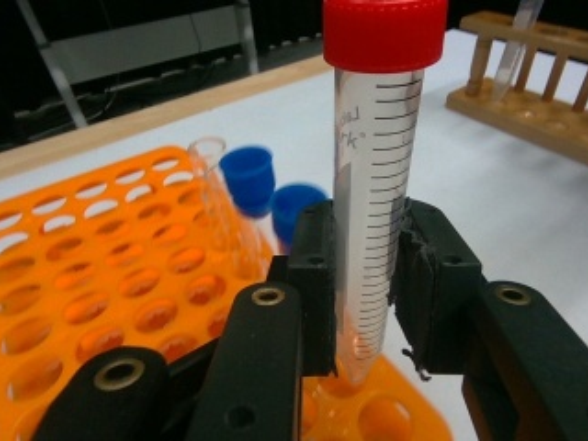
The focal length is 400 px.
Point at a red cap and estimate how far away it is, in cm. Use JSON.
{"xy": [384, 33], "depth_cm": 5.9}
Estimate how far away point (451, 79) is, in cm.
45.9
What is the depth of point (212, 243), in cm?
19.8
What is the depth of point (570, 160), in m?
0.329
